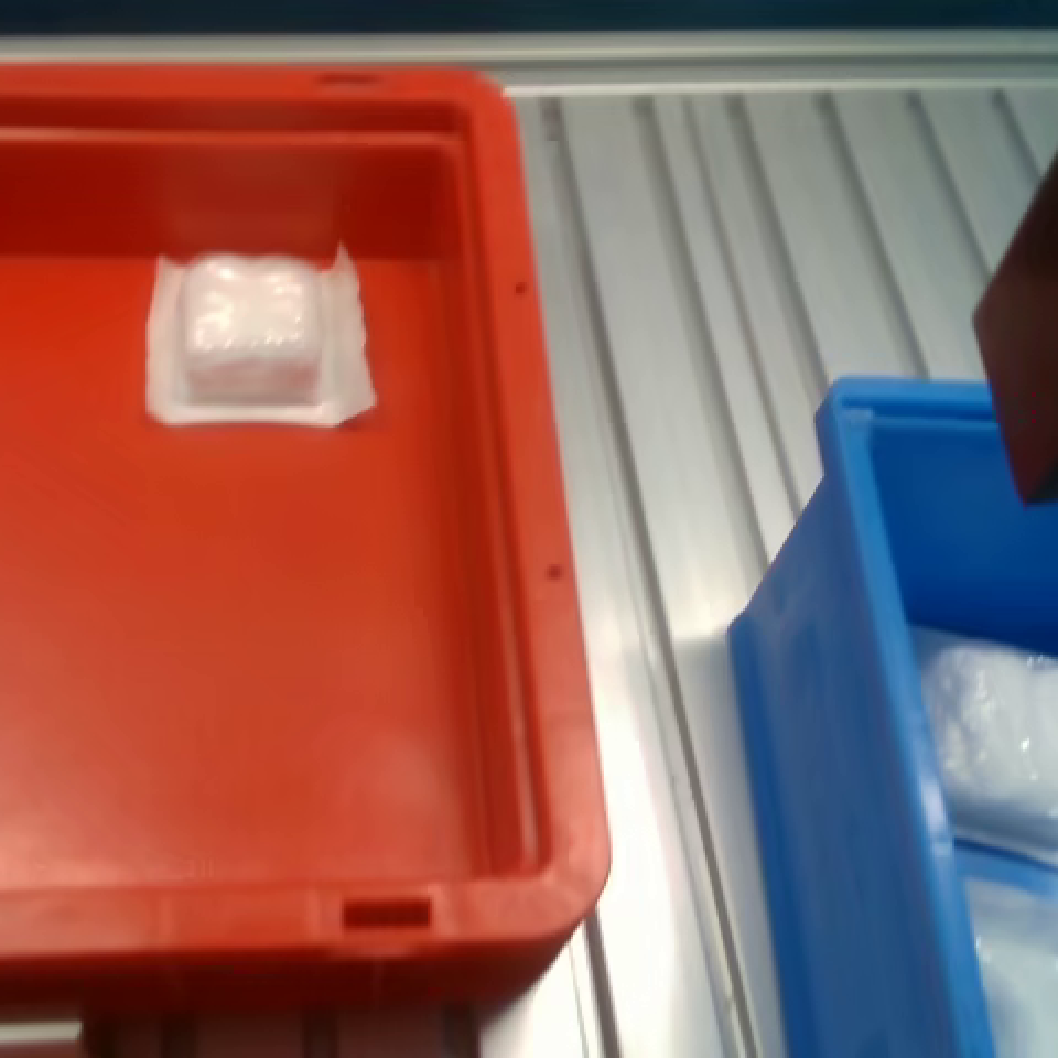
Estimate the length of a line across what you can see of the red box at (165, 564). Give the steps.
Physical span ≈ 30.2 cm
Endpoints: (165, 67), (165, 1008)
Span in pixels = 1008 − 67 = 941 px
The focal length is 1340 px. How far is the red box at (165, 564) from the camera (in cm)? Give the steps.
Depth = focal length × physical span ÷ span in pixels = 1340 × 30.2 ÷ 941 = 43.0 cm
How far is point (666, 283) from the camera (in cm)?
53.1
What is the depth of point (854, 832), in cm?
34.7
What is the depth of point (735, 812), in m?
0.42
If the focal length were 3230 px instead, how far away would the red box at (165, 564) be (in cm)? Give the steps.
Depth = focal length × physical span ÷ span in pixels = 3230 × 30.2 ÷ 941 = 103.7 cm
